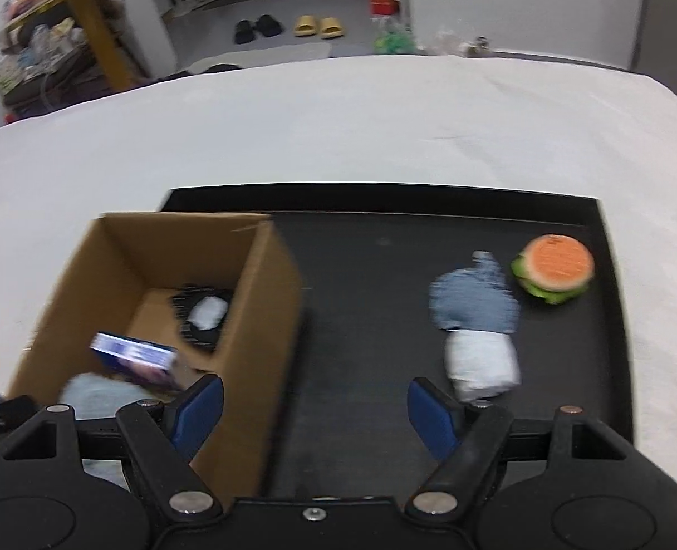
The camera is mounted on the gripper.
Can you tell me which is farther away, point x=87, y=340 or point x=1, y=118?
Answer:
Point x=1, y=118 is deeper.
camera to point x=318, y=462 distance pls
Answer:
Close to 258 millimeters.
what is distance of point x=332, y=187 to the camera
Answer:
The depth is 365 millimeters.
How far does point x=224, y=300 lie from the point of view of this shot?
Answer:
Close to 314 millimeters.
